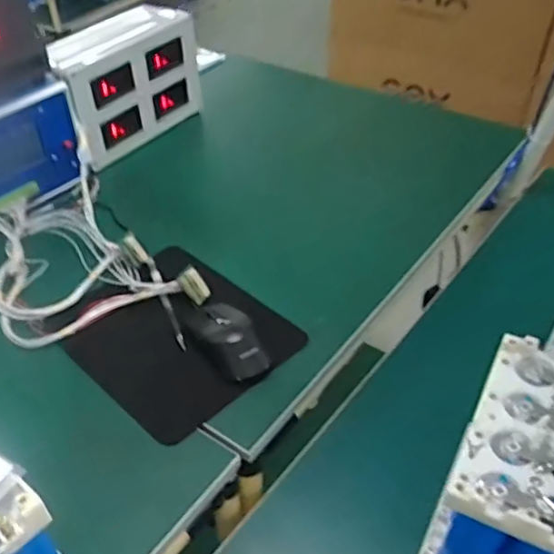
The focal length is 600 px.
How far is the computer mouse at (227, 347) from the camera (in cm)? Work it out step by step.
Endpoints: (203, 305), (258, 380)
Real size ≈ 9.8 cm
Apparent size = √((258 - 203)² + (380 - 305)²) = 93 px
Depth = focal length · real size / apparent size = 600 · 9.8 / 93 = 63.2 cm
